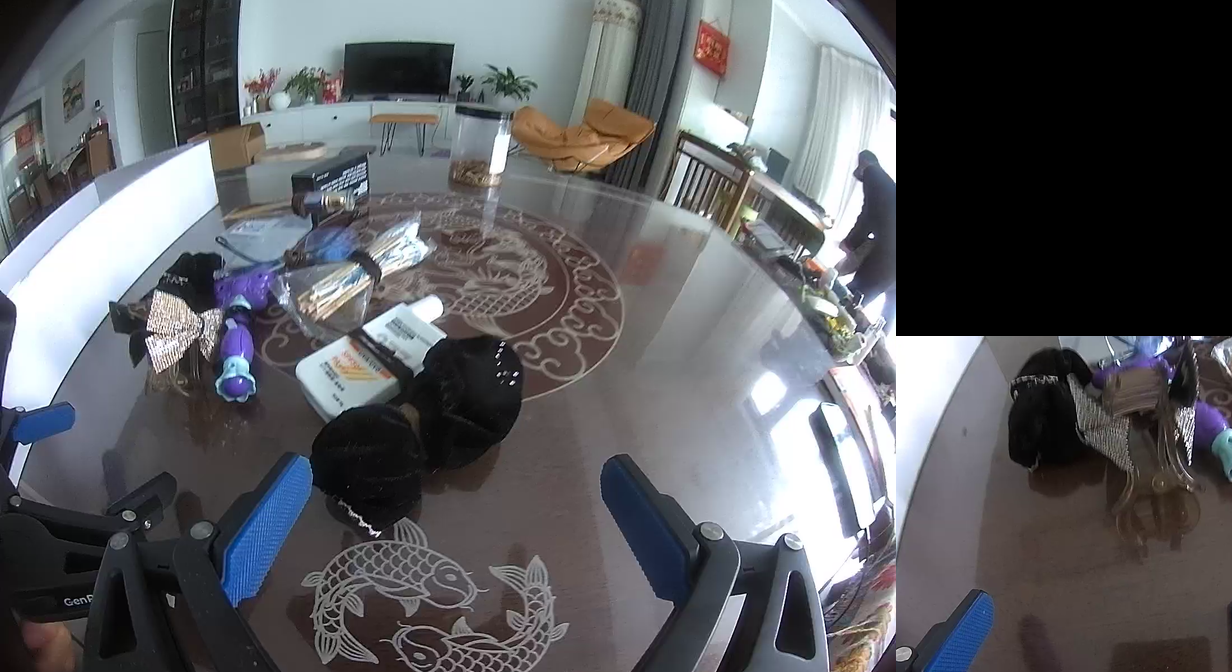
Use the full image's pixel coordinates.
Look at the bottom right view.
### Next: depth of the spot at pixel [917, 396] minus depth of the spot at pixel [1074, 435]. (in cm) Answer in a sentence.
The spot at pixel [917, 396] is farther by 5.9 cm.

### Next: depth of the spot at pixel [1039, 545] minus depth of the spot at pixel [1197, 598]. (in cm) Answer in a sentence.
The spot at pixel [1039, 545] is farther by 3.8 cm.

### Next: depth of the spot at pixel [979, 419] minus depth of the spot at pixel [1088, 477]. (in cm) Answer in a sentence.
The spot at pixel [979, 419] is farther by 6.7 cm.

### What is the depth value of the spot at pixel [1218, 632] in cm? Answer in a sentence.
Its depth is about 9.7 cm.

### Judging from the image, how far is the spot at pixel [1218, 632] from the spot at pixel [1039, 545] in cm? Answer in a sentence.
They're about 9.5 cm apart.

